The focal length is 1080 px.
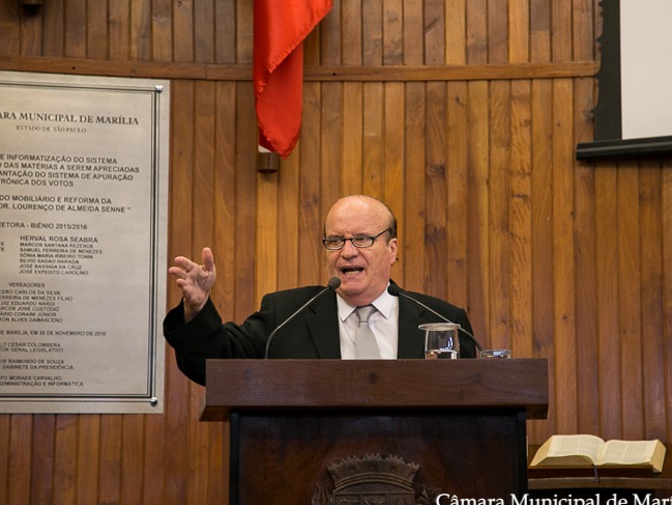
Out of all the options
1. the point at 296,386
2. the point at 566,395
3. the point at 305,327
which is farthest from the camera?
the point at 566,395

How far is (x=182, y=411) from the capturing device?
4.69 metres

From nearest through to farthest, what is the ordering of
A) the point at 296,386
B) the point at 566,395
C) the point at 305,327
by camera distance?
1. the point at 296,386
2. the point at 305,327
3. the point at 566,395

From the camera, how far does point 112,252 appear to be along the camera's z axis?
4737 mm

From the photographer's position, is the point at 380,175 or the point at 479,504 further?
the point at 380,175

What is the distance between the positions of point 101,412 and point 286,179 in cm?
129

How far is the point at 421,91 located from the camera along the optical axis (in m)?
4.89

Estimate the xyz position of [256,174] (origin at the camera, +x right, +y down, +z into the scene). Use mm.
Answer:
(-356, -347, 4826)

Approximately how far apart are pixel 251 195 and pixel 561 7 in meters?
1.65

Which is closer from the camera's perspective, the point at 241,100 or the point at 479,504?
the point at 479,504

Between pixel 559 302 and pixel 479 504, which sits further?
pixel 559 302

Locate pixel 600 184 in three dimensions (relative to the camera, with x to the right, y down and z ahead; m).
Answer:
(1.18, -0.31, 4.79)

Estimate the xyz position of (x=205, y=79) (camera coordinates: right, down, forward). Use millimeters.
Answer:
(-585, -776, 4852)

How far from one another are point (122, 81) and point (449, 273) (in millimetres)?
1684

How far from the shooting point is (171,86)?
4.83 m

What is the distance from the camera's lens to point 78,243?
4.73 meters

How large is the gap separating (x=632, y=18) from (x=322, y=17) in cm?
139

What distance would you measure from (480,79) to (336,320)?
1.87m

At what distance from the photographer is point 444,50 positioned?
491 cm

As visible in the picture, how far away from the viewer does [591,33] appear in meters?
4.86

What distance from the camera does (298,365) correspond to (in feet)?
8.25

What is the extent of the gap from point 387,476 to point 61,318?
2540 millimetres

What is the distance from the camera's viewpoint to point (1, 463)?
456 cm
